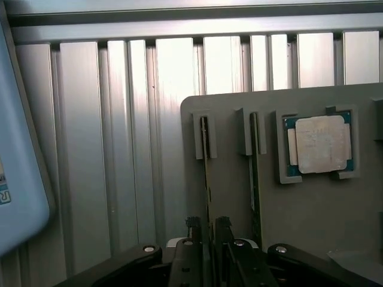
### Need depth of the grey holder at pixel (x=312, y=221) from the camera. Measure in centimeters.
19.8 cm

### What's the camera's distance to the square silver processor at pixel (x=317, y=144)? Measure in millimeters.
181 mm

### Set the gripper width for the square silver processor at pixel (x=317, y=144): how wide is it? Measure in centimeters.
4.5 cm

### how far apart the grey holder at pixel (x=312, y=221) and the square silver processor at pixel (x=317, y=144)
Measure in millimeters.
67 mm

